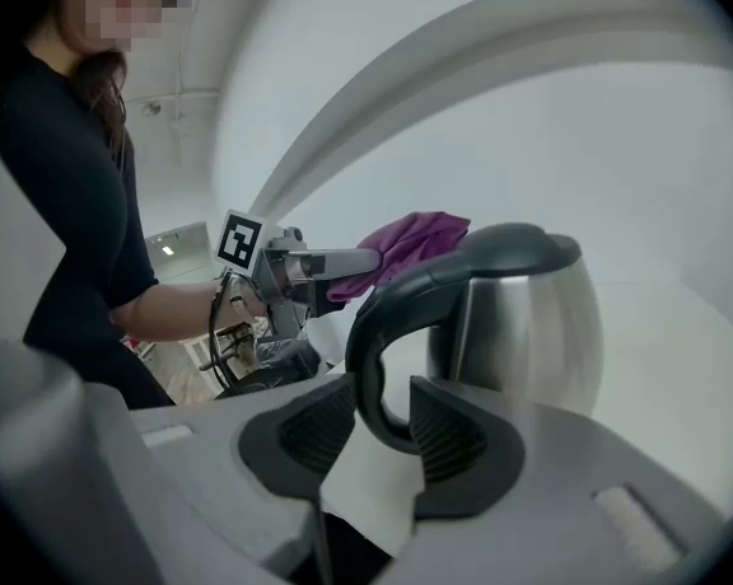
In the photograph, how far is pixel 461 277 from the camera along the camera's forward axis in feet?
0.319

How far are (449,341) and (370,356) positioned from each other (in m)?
0.052

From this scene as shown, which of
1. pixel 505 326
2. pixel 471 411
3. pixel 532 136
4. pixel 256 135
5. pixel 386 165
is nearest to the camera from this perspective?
pixel 471 411

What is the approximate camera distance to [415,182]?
1.708 ft

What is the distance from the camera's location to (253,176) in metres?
0.913

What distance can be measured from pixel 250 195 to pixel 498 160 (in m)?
1.309

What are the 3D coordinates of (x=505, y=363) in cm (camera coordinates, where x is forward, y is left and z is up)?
(8.8, -7.7, -4.0)

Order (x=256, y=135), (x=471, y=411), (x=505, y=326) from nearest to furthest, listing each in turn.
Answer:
(x=471, y=411) → (x=505, y=326) → (x=256, y=135)

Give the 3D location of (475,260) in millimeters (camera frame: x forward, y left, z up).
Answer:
(96, -60, 18)

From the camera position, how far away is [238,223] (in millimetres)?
175

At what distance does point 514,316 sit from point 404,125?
24.73 inches

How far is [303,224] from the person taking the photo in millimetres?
1037

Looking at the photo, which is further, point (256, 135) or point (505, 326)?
point (256, 135)

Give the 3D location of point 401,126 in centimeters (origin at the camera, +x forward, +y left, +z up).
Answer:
(45.5, -9.8, 49.9)

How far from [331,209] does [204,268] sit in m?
3.591

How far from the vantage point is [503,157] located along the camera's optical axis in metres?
0.334

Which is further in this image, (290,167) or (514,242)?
(290,167)

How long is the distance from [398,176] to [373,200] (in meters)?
0.140

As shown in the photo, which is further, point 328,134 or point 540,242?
point 328,134

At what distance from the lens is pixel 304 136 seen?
56.4 cm

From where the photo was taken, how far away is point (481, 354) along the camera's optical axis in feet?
0.313

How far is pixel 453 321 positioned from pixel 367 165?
688 mm

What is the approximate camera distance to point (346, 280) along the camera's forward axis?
21.3 cm
